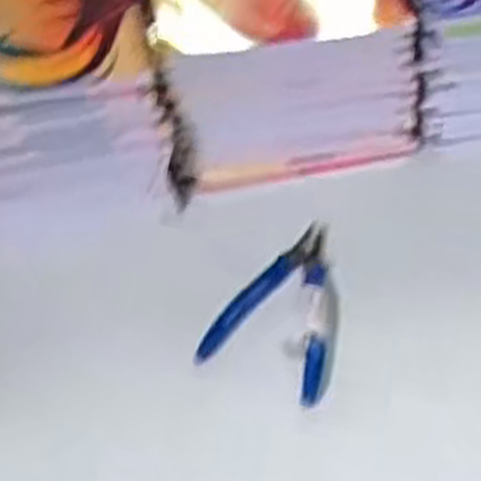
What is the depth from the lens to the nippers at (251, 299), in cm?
59.9
